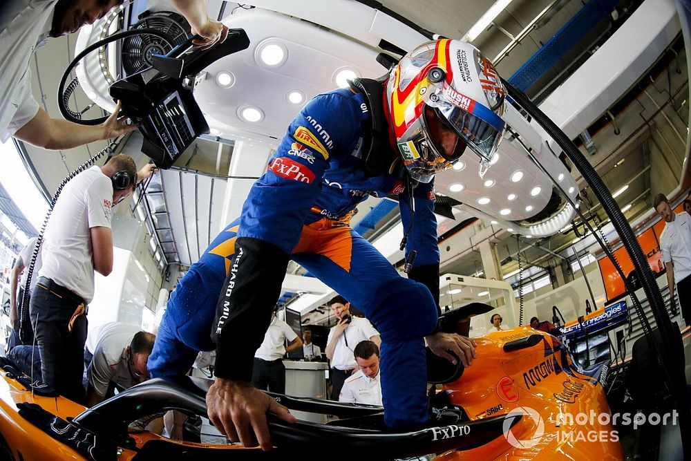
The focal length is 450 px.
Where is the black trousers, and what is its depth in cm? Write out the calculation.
Pixel: (59, 341)
Opposite edges: (39, 283), (73, 401)
Span in the image = √((73 - 39)² + (401 - 283)²) = 123 px
Real span ≈ 60.2 cm
Distance = focal length × real span / span in the image = 450 × 60.2 / 123 = 220.2 cm
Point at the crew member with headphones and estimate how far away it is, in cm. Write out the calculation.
Pixel: (75, 268)
Opposite edges: (48, 384), (110, 158)
Span in the image = √((110 - 48)² + (384 - 158)²) = 234 px
Real span ≈ 121.5 cm
Distance = focal length × real span / span in the image = 450 × 121.5 / 234 = 233.7 cm
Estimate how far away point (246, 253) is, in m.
1.325
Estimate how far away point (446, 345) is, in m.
1.982
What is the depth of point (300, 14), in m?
2.841
